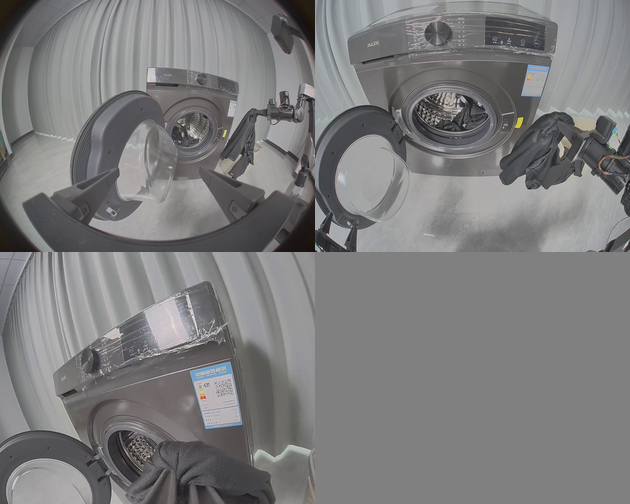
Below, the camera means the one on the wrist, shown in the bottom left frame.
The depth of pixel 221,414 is 8.9 inches.
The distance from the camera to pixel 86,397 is 16.2 inches.
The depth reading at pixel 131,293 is 32.9 inches.
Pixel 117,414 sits 14.9 inches from the camera.
